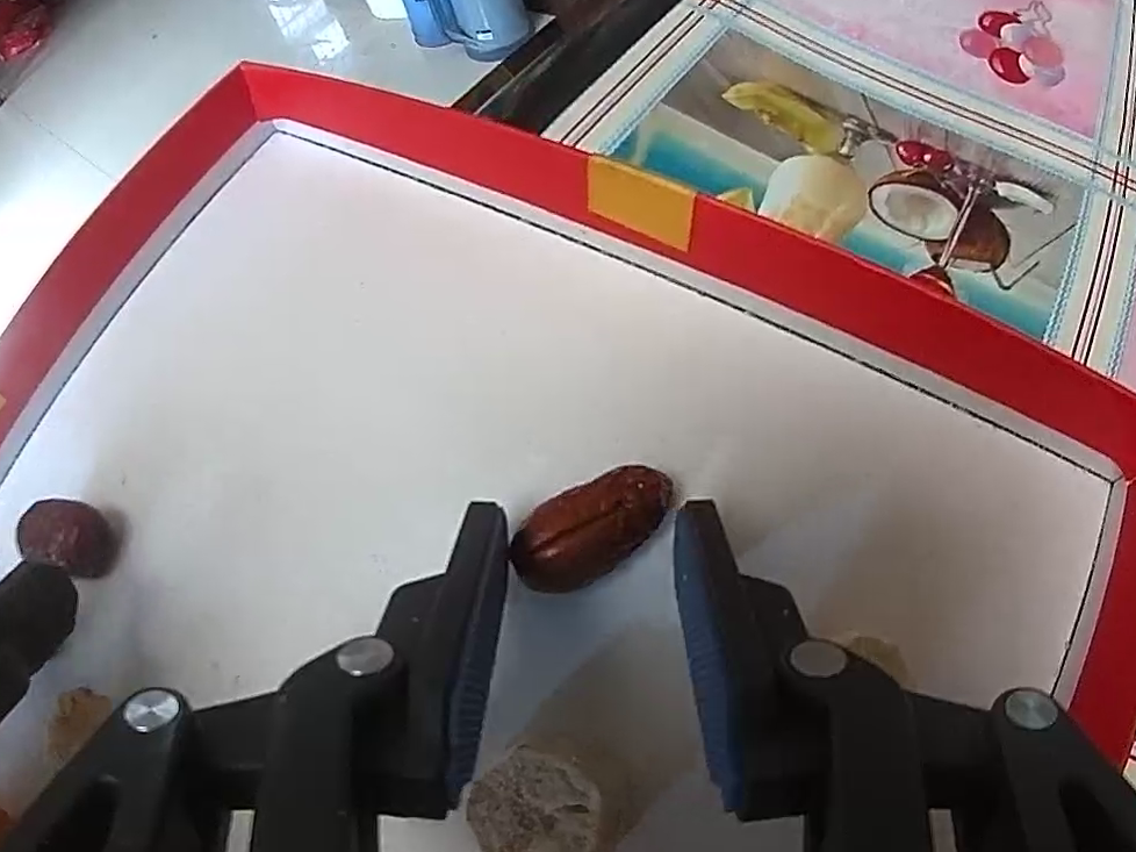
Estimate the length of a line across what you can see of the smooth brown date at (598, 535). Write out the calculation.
Actual size ≈ 1.6 cm
Endpoints: (572, 487), (616, 567)
Apparent size = √((616 - 572)² + (567 - 487)²) = 91 px
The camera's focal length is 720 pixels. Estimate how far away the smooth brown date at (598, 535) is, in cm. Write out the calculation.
Distance = focal length · actual size / apparent size = 720 · 1.6 / 91 = 12.7 cm
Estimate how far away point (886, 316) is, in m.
0.129
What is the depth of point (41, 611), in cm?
10.1
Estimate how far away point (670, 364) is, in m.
0.149
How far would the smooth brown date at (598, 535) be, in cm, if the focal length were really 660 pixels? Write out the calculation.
Distance = focal length · actual size / apparent size = 660 · 1.6 / 91 = 11.6 cm
